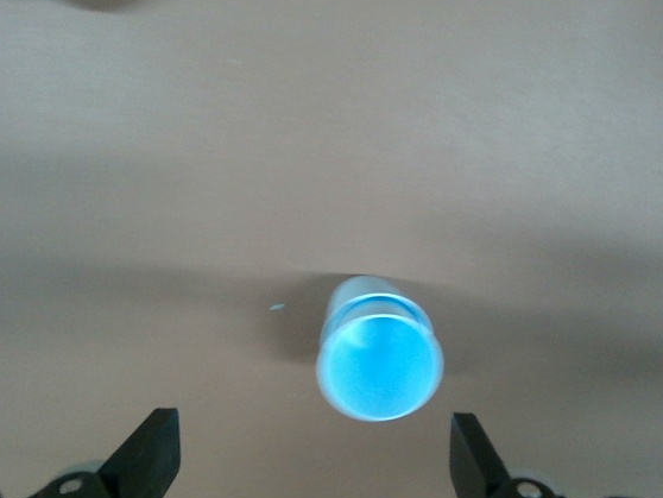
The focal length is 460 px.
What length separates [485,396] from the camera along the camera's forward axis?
431 millimetres

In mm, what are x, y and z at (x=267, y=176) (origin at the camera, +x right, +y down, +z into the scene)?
(-51, -58, 377)

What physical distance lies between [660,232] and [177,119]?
0.425 meters

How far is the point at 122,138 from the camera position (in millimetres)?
366

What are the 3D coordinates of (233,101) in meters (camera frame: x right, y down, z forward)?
(-0.076, -0.114, 0.363)

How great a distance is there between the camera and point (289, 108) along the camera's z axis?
36.6 cm

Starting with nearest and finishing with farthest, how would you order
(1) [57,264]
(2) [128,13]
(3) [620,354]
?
(2) [128,13] → (1) [57,264] → (3) [620,354]

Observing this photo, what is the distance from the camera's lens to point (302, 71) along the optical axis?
1.183ft

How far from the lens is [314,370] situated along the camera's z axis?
41.8cm

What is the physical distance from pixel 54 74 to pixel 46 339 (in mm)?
218

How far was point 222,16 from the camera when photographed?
0.349m

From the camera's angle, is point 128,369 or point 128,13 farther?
point 128,369

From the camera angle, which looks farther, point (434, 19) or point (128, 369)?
point (128, 369)

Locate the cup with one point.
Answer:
(379, 359)

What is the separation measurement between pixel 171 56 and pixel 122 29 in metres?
0.039

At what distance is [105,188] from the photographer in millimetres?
374

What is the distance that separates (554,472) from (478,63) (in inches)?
15.83

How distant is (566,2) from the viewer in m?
0.357
